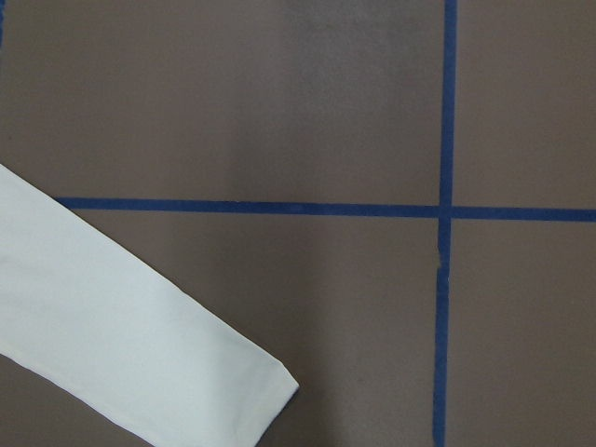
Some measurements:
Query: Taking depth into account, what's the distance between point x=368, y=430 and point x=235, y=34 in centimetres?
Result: 33.8 centimeters
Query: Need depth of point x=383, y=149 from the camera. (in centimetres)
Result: 34.6 centimeters
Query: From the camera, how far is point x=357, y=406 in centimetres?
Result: 34.6 centimeters
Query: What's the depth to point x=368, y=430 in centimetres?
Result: 34.4 centimeters
